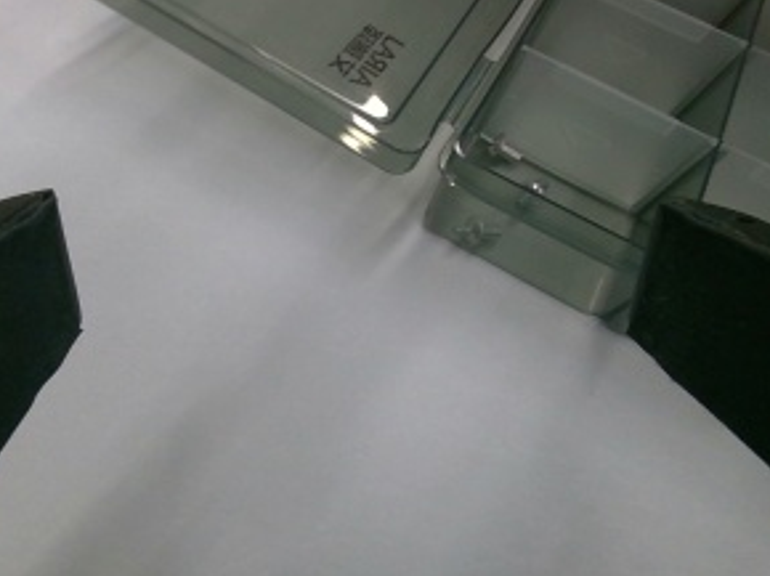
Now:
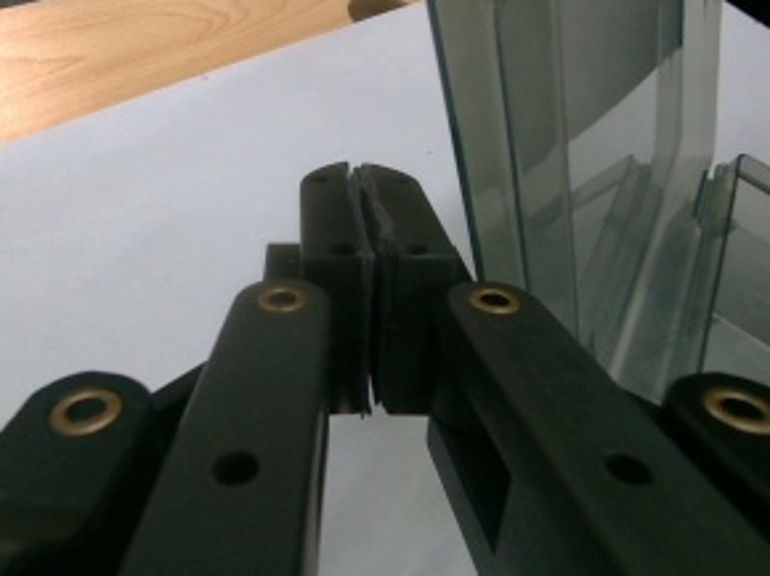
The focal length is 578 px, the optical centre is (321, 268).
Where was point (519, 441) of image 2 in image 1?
on the gripper
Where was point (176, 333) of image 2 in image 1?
[141, 72]
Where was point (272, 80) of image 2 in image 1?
out of view
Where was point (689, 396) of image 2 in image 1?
on the gripper
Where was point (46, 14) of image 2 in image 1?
out of view
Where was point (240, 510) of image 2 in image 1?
on the gripper
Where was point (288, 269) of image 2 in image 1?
on the gripper
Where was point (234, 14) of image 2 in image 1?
out of view
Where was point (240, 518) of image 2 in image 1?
on the gripper
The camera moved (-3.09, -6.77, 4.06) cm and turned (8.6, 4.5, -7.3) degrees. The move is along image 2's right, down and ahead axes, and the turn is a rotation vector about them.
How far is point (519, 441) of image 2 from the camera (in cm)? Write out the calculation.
In image 1: it moves with the camera, so can't triangulate
Estimated depth ~ 5.9 cm
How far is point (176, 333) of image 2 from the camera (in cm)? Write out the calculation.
In image 1: (141, 72)
Lens distortion: small
Corrected for the turn = (141, 72) rotated by (-8.6, -4.5, 7.3) degrees = (119, 137)
Disparity in y = 137 - 333 = -196 px
Pixels from centre = 137 - 268 = -131 px
Depth = (focal length * move down - pixels from centre * move ahead) / disparity = (578 * (-6.77) - (-131) * 4.06) / (-196) = (-3913.06 - (-531.86)) / (-196) = -3381.2 / (-196) = 17.3 cm
